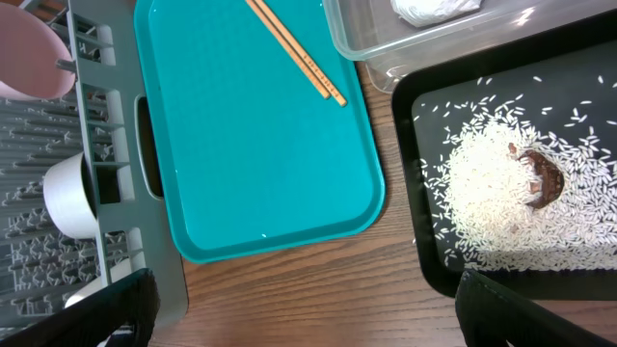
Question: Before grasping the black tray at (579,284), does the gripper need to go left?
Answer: No.

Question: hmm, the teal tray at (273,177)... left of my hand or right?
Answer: Left, as far as I can tell.

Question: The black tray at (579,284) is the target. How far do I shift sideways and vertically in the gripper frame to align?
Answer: Shift 20.5 cm right and 10.3 cm down.

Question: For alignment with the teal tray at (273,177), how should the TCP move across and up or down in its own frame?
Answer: Move the gripper 4.0 cm left and 8.9 cm down.

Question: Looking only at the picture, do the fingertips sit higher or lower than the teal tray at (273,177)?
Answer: In the picture, the fingertips appear lower than the teal tray at (273,177).

